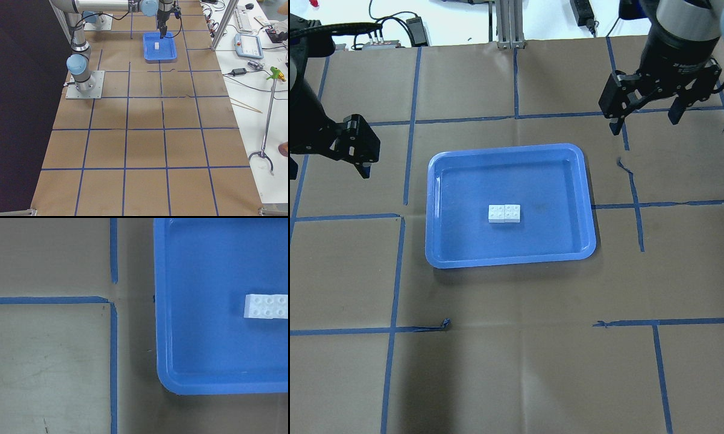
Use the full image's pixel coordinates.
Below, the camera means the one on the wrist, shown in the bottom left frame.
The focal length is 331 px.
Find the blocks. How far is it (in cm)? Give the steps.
Position in the image: (272, 305)
Edge pixels: (271, 295), (271, 319)
Apparent span = 319 - 295 = 24 px
Actual span ≈ 3.2 cm
Distance = focal length · actual span / apparent span = 331 · 3.2 / 24 = 44.1 cm
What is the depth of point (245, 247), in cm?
45.6
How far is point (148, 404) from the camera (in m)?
0.49
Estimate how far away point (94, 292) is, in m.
0.48
